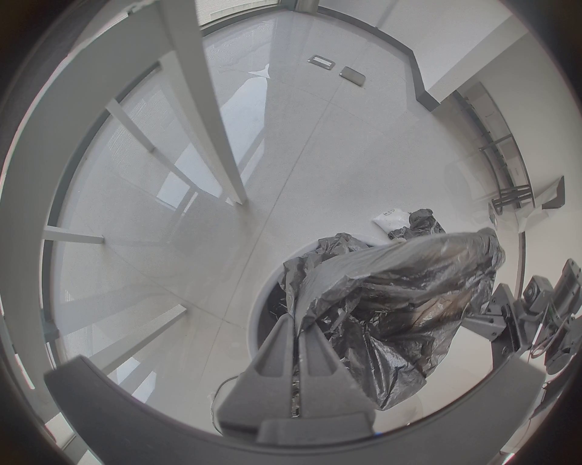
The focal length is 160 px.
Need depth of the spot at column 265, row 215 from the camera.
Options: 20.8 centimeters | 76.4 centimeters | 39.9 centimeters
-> 39.9 centimeters
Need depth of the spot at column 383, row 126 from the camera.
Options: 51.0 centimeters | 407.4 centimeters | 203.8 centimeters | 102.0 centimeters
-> 51.0 centimeters
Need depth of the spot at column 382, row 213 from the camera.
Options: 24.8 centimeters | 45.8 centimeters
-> 45.8 centimeters
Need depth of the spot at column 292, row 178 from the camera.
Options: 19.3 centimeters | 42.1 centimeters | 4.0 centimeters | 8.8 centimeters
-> 42.1 centimeters
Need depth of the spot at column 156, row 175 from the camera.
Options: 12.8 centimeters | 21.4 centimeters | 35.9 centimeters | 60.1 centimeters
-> 35.9 centimeters
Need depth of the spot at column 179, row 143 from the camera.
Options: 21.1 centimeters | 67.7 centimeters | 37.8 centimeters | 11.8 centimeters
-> 37.8 centimeters
